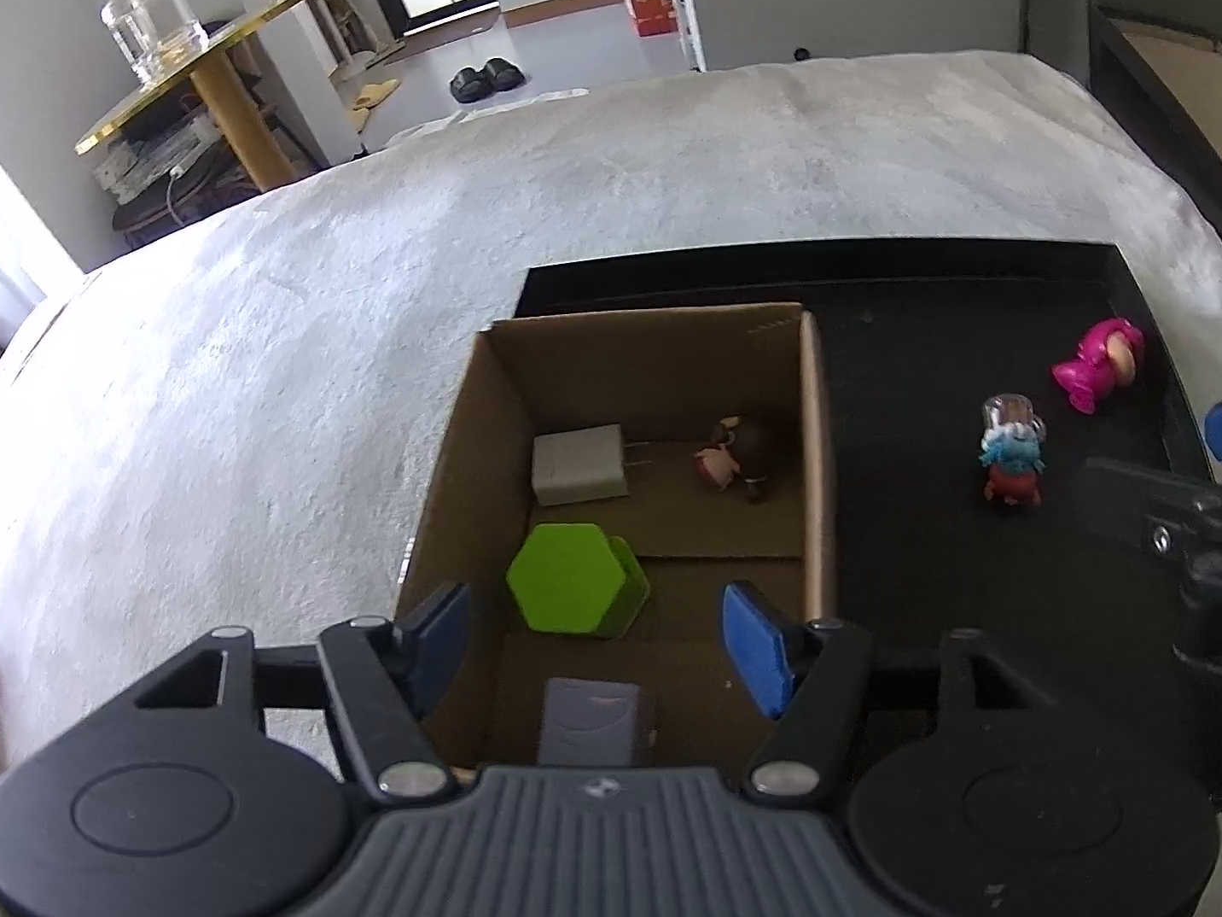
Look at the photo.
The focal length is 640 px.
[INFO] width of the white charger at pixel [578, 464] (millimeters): 44
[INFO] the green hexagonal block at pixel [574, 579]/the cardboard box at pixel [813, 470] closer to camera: cardboard box
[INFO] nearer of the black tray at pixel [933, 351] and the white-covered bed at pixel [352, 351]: black tray
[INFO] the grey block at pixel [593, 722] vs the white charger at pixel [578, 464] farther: white charger
